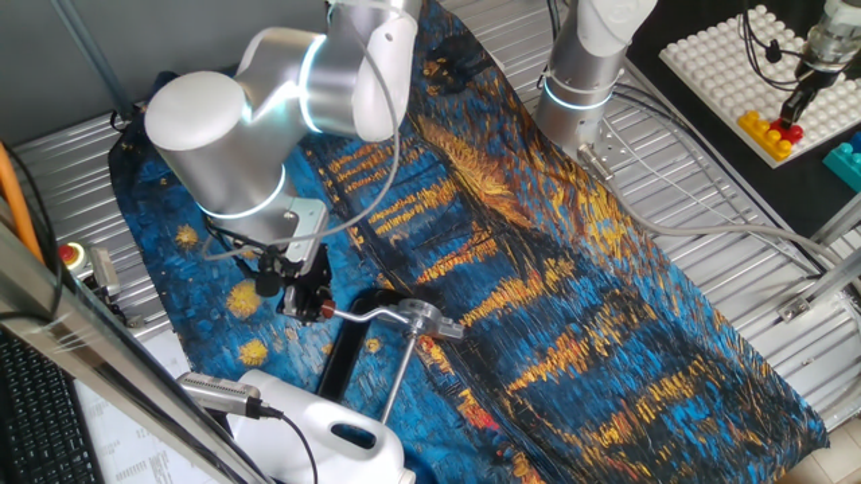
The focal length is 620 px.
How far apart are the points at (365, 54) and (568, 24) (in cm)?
51.8
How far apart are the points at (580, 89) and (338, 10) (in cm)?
56.8
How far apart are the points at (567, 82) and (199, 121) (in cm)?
70.5
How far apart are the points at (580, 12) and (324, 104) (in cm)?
50.1
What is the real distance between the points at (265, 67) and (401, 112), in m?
0.14
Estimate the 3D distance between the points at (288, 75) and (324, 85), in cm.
3.6
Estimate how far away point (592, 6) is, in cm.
90.9
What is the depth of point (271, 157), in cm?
64.3
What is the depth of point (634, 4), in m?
0.91
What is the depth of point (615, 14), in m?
0.92
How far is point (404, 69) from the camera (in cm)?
63.4
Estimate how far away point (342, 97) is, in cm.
60.7
